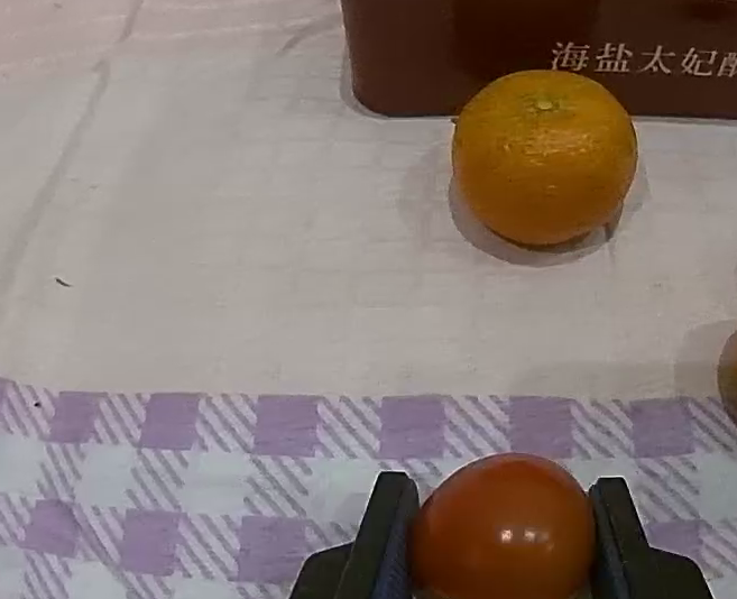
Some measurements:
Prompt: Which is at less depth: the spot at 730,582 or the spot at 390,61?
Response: the spot at 730,582

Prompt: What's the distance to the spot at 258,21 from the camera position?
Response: about 8.4 inches

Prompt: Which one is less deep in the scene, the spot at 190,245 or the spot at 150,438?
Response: the spot at 150,438

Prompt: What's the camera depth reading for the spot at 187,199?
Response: about 6.8 inches

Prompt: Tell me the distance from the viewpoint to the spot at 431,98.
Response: about 6.9 inches

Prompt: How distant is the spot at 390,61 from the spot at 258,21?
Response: about 2.8 inches

